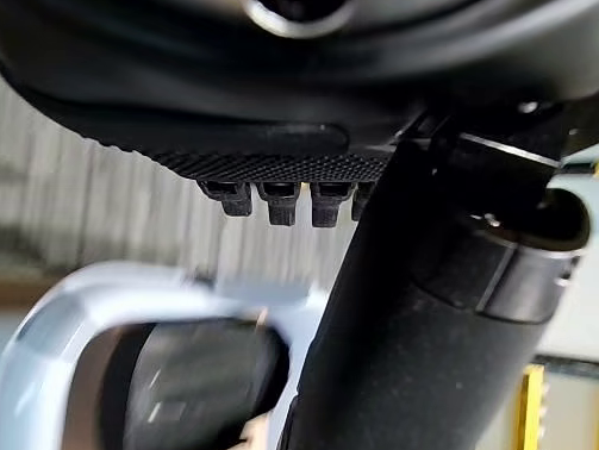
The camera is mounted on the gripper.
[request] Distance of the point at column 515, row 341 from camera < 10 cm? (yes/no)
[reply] yes
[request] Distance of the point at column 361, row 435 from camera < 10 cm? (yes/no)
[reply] yes
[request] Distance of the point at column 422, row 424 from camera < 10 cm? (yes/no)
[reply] yes
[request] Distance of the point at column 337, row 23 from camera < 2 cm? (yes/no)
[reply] no
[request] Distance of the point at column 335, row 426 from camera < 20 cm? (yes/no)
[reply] yes
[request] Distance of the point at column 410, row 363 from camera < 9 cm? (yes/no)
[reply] yes
